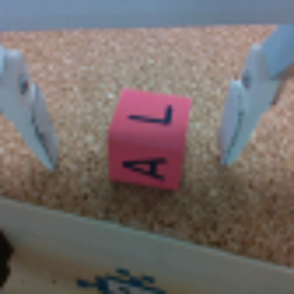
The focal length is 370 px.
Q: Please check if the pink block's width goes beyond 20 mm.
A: Yes
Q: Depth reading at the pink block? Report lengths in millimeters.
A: 159 mm
